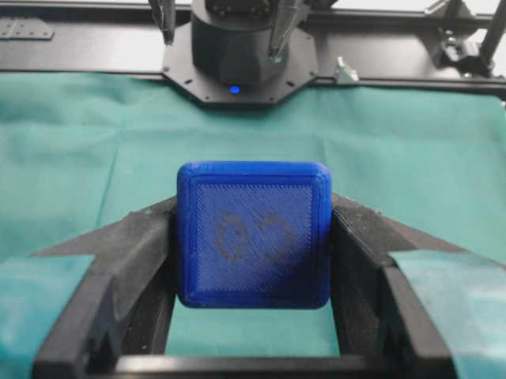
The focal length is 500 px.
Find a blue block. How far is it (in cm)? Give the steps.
Pixel: (254, 219)
Endpoints: (177, 234), (326, 235)
Size in pixels = sqrt((326 - 177)^2 + (235 - 234)^2) = 149 px
Real size: about 4.1 cm
Distance = focal length * real size / size in pixels = 500 * 4.1 / 149 = 13.8 cm
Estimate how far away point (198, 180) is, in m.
0.137
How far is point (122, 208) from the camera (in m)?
0.513
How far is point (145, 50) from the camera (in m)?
0.696
